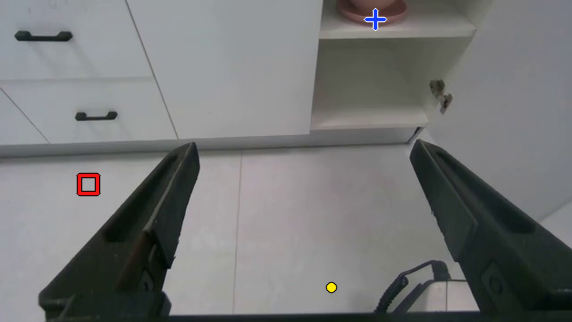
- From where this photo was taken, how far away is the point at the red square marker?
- 0.890 metres
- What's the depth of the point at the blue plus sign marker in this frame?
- 0.683 metres
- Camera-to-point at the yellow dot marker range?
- 0.719 metres
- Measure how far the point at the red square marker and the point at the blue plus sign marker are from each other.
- 0.925 metres
